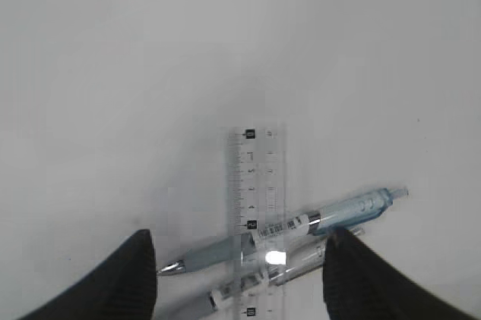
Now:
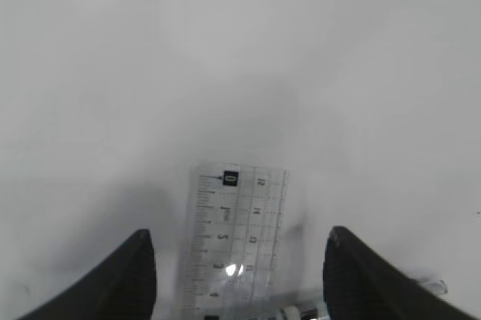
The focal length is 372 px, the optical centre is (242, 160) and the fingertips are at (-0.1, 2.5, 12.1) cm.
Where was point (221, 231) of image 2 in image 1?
[250, 167]
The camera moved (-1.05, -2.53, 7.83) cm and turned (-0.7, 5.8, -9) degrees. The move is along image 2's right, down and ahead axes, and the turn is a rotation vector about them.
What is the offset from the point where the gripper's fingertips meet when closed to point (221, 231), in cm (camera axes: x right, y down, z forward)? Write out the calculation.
In image 1: (250, 167)
Lens distortion: small
Without the rotation = (250, 167) rotated by (0.7, -5.8, 9) degrees = (212, 161)
Shift in y = 161 − 231 = -70 px
Pixels from centre = 161 − 160 = 1 px
Depth = (focal length × move down − pixels from centre × move ahead) / shift = (372 × (-2.53) − 1 × 7.83) / (-70) = (-941.16 − 7.83) / (-70) = -948.99 / (-70) = 13.6 cm
Right of the camera = (x − centre x) × depth / focal length = (221 − 242) × 13.6 / 372 = -0.8 cm
Down from the camera = (y − centre y) × depth / focal length = (231 − 160) × 13.6 / 372 = 2.6 cm
Offset = (right, down, depth) − fingertips = (-0.8, 2.6, 13.6) − (-0.1, 2.5, 12.1) = (-0.7, 0.1, 1.5) cm
Between the fingers? maybe
